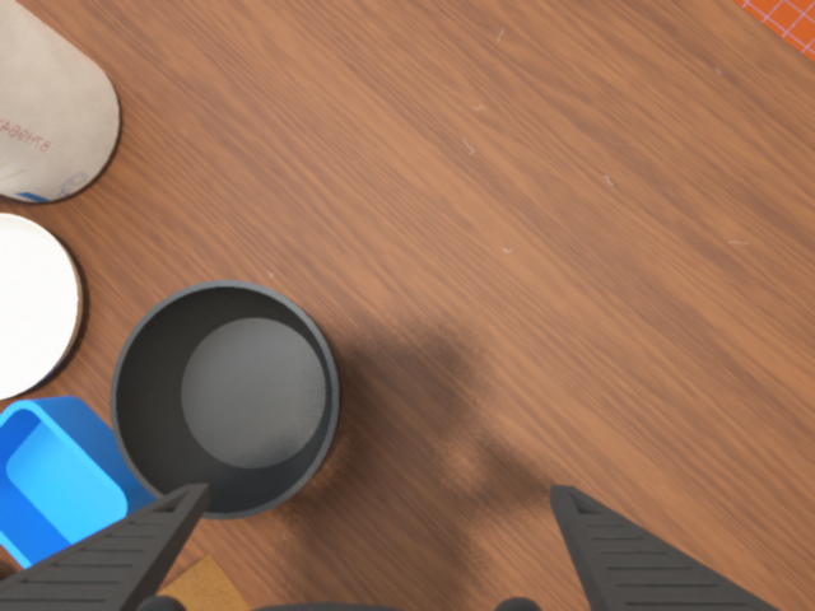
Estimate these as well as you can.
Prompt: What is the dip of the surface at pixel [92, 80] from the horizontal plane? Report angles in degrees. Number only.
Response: 90

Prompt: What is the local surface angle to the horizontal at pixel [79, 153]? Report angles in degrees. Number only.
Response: 90

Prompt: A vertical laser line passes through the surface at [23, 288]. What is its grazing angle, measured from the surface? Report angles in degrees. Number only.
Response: 90

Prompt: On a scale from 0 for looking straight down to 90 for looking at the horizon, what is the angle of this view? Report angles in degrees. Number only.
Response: 7

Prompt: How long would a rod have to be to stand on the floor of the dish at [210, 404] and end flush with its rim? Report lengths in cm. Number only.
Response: 3.1

